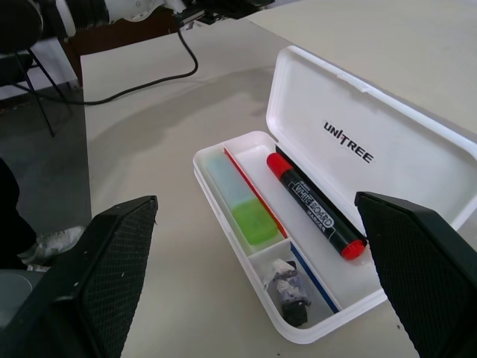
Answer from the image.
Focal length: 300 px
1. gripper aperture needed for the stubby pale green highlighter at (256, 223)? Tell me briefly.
The stubby pale green highlighter at (256, 223) is roughly 2.5 centimeters across.
